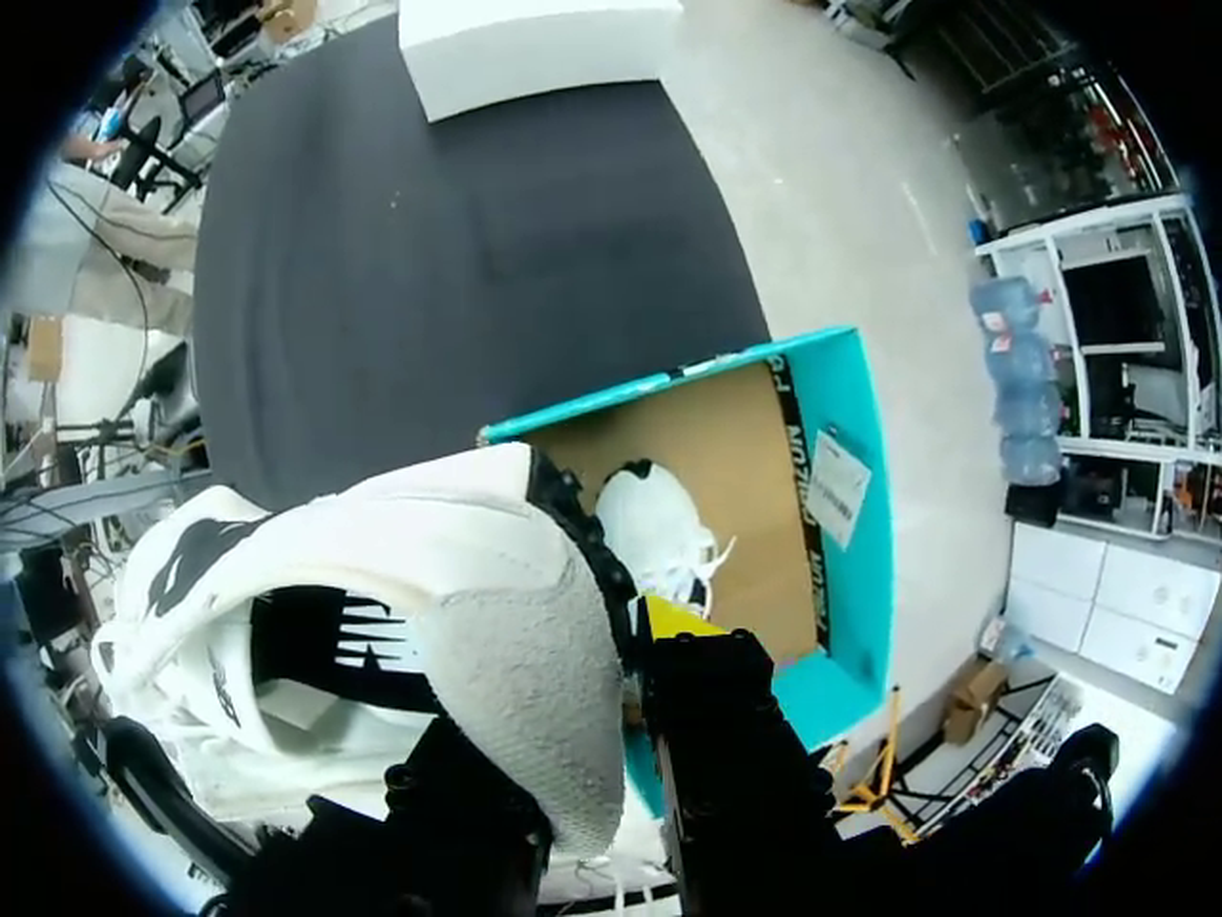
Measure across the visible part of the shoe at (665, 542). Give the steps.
Real size ≈ 13.2 cm
Endpoints: (608, 482), (711, 592)
Size in the image = √((711 - 608)² + (592 - 482)²) = 151 px
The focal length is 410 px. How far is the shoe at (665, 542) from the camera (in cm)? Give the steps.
Depth = focal length · real size / size in the image = 410 · 13.2 / 151 = 35.8 cm
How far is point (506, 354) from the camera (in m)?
0.376
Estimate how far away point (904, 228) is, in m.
0.533
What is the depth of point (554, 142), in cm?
36.4
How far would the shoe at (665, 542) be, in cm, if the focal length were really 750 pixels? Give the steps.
Depth = focal length · real size / size in the image = 750 · 13.2 / 151 = 65.6 cm
